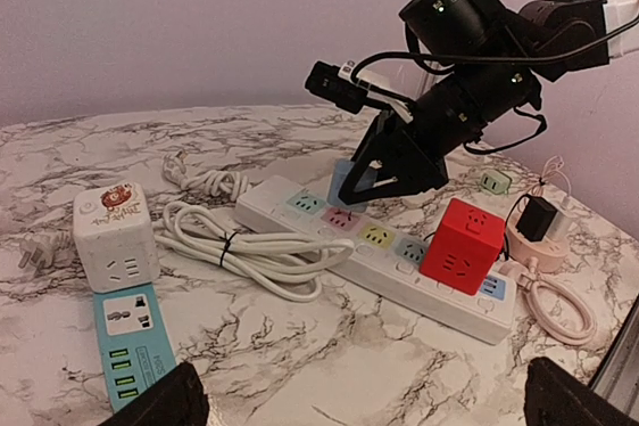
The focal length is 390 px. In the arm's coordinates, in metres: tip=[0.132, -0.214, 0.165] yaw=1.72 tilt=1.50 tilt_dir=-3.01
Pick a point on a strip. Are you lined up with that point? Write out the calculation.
Strip: pixel (274, 212)
Where the gripper would land, going straight down: below the picture
Error right in the picture ≈ -0.059 m
Error up in the picture ≈ 0.266 m
Picture right, in the arm's axes = (cos(yaw), sin(yaw)) = (cos(1.72), sin(1.72)) = (-0.149, 0.989)
Picture up, in the arm's axes = (-sin(yaw), cos(yaw)) = (-0.989, -0.149)
Move = error right × picture right + error up × picture up = -0.059 × (-0.149, 0.989) + 0.266 × (-0.989, -0.149) = (-0.254, -0.098) m
Goal = tip + move = (0.132, -0.214) + (-0.254, -0.098) = (-0.122, -0.312) m
Distance to move = √((-0.254)² + (-0.098)²) = 0.272 m
Lined up (within 0.02 m)? 0.272 ≥ 0.02, so no
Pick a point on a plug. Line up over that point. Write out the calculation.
Plug: pixel (345, 178)
Where the gripper would land, going straight down: below the picture
Error right in the picture ≈ 0.002 m
Error up in the picture ≈ 0.275 m
Picture right, in the arm's axes = (cos(yaw), sin(yaw)) = (cos(1.72), sin(1.72)) = (-0.149, 0.989)
Picture up, in the arm's axes = (-sin(yaw), cos(yaw)) = (-0.989, -0.149)
Move = error right × picture right + error up × picture up = 0.002 × (-0.149, 0.989) + 0.275 × (-0.989, -0.149) = (-0.272, -0.039) m
Goal = tip + move = (0.132, -0.214) + (-0.272, -0.039) = (-0.140, -0.253) m
Distance to move = √((-0.272)² + (-0.039)²) = 0.275 m
Lined up already (within 0.02 m)? 0.275 ≥ 0.02, so no
